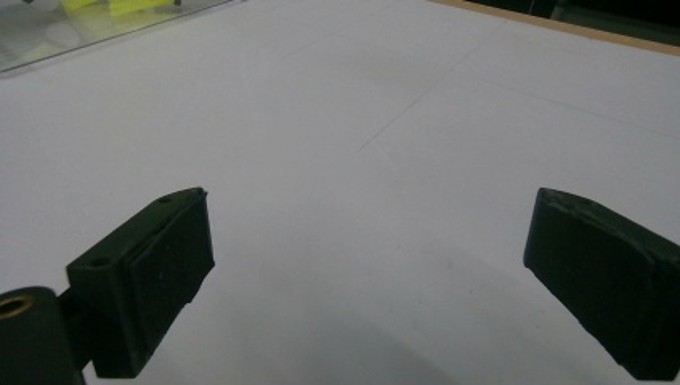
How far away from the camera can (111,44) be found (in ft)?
0.974

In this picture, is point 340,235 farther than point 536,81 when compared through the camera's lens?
No

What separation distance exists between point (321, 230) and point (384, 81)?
0.150 metres

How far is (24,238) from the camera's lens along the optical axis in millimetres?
152

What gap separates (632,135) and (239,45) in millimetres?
298

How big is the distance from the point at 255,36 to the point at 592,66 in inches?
11.46

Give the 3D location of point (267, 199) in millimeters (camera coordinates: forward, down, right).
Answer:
(172, 4, -36)

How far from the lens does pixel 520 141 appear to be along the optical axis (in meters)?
0.212

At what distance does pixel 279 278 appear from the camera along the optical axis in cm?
14.2

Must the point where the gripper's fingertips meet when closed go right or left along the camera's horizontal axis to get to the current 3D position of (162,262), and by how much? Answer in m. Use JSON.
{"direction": "left", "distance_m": 0.044}

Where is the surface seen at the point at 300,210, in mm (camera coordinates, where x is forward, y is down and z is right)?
(168, 9, -18)

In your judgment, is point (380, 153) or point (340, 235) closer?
point (340, 235)

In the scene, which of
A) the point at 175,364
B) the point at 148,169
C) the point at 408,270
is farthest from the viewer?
the point at 148,169

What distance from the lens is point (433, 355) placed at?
122 mm

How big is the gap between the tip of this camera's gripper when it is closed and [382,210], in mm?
58

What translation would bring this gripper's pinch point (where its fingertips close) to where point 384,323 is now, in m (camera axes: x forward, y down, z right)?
(0.017, 0.042, 0.008)

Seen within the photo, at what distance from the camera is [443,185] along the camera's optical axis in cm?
18.3

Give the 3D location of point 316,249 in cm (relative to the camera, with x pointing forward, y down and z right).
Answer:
(15.2, 2.5, -1.0)

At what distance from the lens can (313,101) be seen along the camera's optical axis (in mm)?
239

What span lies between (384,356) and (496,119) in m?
0.174

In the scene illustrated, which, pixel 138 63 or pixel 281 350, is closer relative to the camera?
pixel 281 350

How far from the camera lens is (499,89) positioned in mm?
259

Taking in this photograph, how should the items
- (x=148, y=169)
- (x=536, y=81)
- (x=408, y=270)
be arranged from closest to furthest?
(x=408, y=270), (x=148, y=169), (x=536, y=81)

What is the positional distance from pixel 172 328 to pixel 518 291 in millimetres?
135

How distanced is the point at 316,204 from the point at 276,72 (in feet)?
0.462

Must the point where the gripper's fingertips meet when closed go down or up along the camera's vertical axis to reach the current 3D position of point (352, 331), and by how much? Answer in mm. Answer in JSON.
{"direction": "down", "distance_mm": 44}

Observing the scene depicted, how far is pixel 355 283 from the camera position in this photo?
14.1 centimetres
